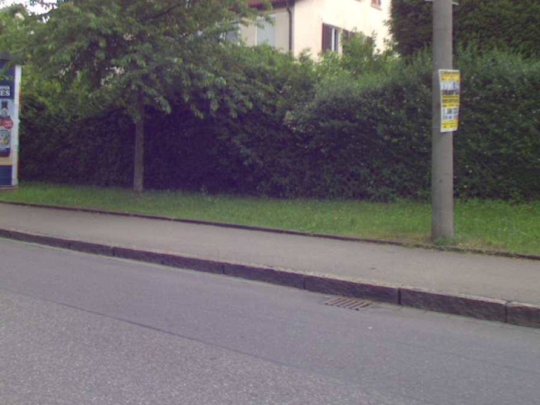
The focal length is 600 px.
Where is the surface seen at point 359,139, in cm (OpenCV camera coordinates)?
(189, -132, 1314)

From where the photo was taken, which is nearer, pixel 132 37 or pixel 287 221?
pixel 287 221

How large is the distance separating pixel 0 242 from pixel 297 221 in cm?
528

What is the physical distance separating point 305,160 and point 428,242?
5499 mm

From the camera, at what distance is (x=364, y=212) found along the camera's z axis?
38.2ft

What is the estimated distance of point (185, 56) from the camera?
12.9 m

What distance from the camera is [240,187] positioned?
15.7m

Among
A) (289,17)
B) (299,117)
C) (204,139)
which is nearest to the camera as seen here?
(299,117)

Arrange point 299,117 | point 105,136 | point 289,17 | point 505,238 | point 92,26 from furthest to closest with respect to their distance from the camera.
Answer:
1. point 289,17
2. point 105,136
3. point 299,117
4. point 92,26
5. point 505,238

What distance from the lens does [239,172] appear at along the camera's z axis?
1534 centimetres

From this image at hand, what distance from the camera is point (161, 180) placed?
1698cm

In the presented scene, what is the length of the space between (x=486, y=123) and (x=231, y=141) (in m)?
6.00

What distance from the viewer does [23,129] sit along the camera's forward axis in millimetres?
20012

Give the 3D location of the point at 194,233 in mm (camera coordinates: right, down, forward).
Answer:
(-1305, 523, 10345)

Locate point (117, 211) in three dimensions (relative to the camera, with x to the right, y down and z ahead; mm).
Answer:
(-3282, 206, 12812)

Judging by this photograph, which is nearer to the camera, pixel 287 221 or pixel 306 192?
pixel 287 221

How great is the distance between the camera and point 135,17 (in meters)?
12.6

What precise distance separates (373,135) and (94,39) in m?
6.10

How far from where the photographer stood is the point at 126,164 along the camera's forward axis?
17.6 m

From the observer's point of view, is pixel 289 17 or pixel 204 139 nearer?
pixel 204 139

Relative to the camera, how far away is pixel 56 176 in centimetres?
1979

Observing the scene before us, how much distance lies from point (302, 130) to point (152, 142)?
5.17 meters

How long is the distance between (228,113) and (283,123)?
1.71 meters
